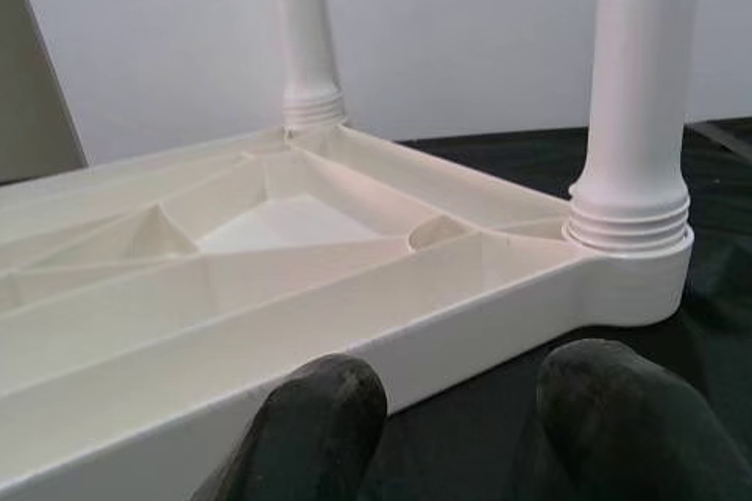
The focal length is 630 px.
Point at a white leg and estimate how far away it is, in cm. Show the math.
Pixel: (311, 102)
Edges: (282, 35), (329, 31)
Span in the image = √((329 − 282)² + (35 − 31)²) = 47 px
Real span ≈ 3.7 cm
Distance from the camera = focal length × real span / span in the image = 630 × 3.7 / 47 = 49.6 cm
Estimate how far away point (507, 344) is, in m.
0.249
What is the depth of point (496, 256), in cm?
28.6
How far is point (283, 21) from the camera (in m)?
0.494
